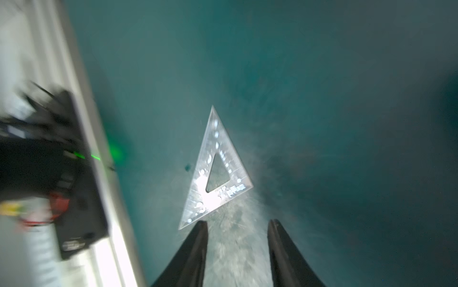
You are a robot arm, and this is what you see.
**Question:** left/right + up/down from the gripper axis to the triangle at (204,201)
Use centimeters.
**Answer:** Move the gripper 3.1 cm left and 4.2 cm down.

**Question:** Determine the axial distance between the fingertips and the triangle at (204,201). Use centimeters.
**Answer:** Looks like 6.3 cm.

